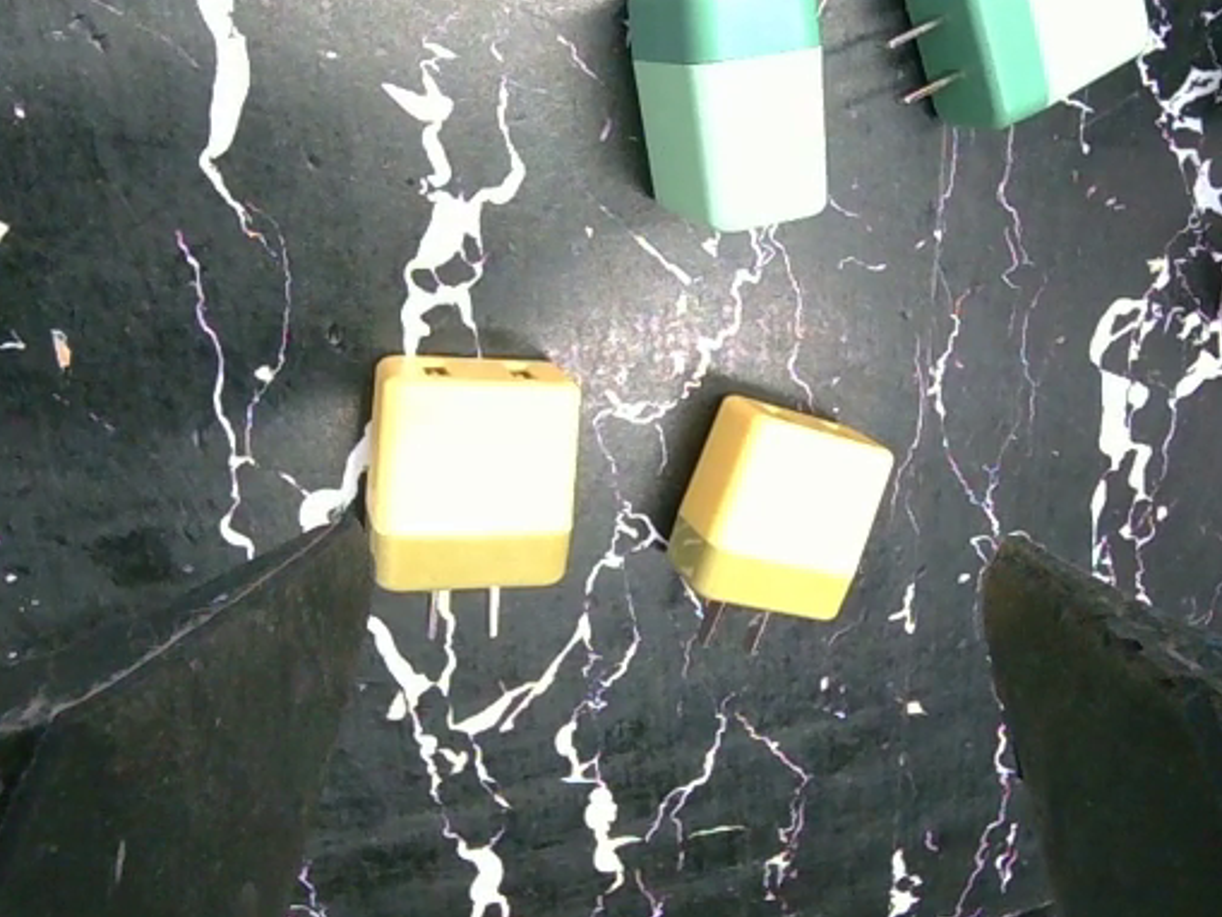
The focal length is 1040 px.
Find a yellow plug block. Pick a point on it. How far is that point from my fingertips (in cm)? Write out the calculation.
Where the fingertips would meet: pixel (667, 539), depth ≈ 14.9 cm
Yellow plug block: pixel (474, 416), depth ≈ 20.8 cm
Ahead = object depth - fingertip depth = 20.8 - 14.9 = 5.9 cm
Right of the fingertips ≈ -4.0 cm
Down from the fingertips ≈ -1.8 cm
Distance = √(ahead² + right² + down²) = √(5.9² + (-4.0)² + (-1.8)²) = 7.4 cm
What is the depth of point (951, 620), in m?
0.30
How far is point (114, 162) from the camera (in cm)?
19.4
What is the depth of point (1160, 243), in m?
0.29
